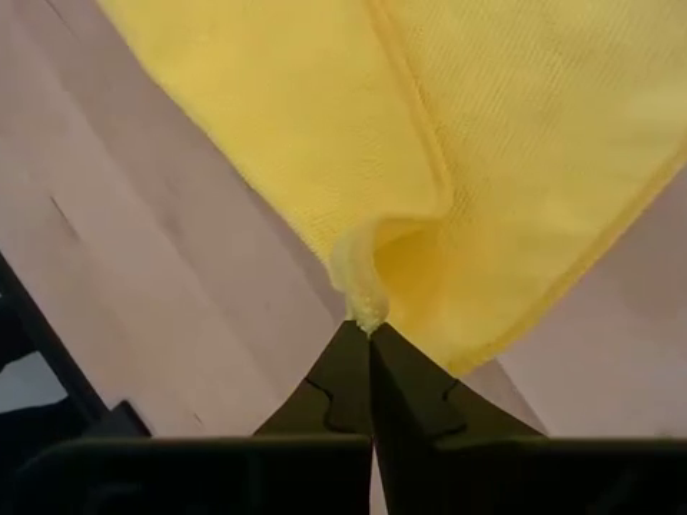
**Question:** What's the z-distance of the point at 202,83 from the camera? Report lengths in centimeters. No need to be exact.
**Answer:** I'd estimate 17 cm.

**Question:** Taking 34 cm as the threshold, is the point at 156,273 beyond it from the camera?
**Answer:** No

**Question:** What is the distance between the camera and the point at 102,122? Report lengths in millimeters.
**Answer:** 209 mm from the camera.

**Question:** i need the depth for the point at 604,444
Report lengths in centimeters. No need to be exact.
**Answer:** It's roughly 4 cm from the lens.

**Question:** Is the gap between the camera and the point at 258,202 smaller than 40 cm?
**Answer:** Yes

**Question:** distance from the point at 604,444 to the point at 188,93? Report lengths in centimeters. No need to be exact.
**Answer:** Around 18 cm, point to point.

